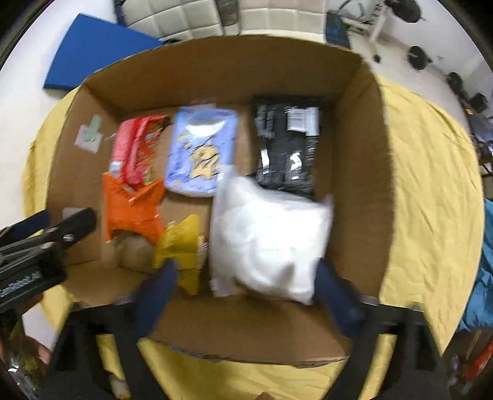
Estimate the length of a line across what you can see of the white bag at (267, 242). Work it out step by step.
Actual size ≈ 10.2 cm
Edge pixels: (210, 227), (322, 257)
Size in the image = sqrt((322 - 210)^2 + (257 - 227)^2) = 116 px
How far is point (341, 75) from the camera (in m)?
0.134
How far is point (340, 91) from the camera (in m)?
0.158
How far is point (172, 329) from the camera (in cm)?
12.5
